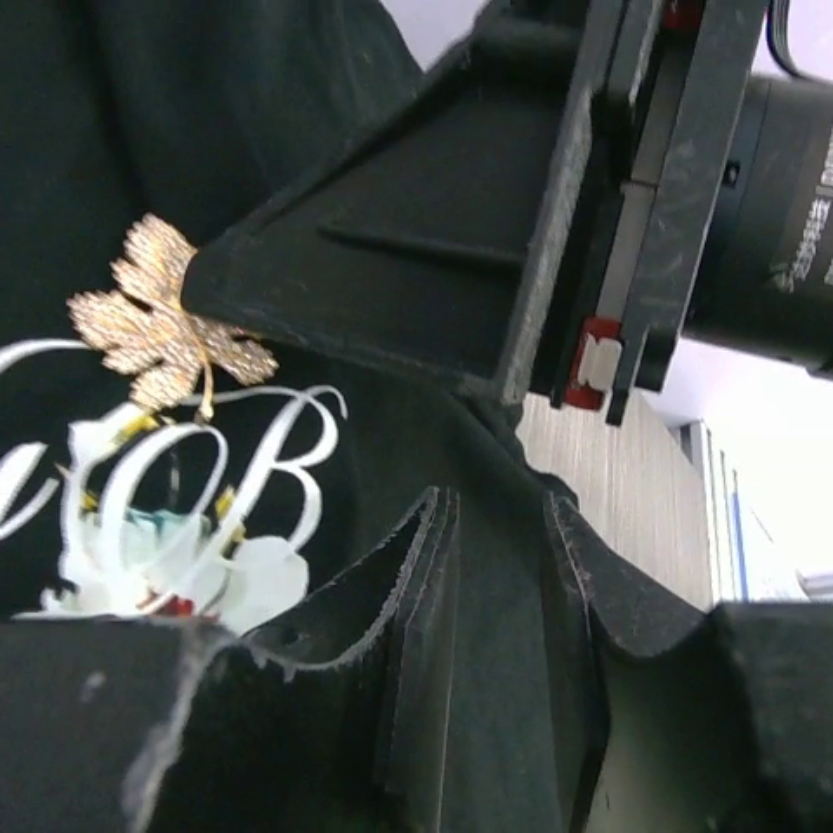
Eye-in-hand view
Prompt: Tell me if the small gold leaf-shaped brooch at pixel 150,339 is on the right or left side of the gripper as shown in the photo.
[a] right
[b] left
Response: b

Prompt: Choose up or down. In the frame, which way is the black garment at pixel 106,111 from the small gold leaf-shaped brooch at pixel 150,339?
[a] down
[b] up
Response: b

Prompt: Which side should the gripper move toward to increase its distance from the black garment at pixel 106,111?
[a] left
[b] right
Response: b

